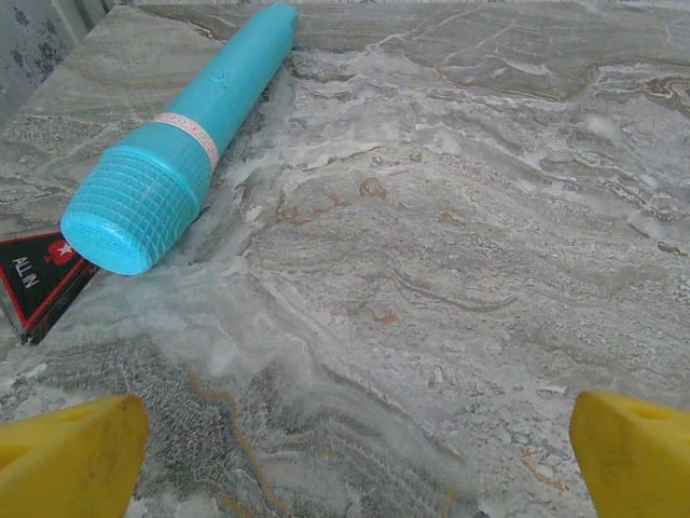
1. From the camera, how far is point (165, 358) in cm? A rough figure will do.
16
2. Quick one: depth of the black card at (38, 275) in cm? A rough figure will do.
18
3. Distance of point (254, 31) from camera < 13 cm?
No.
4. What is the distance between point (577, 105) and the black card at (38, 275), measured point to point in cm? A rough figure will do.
30
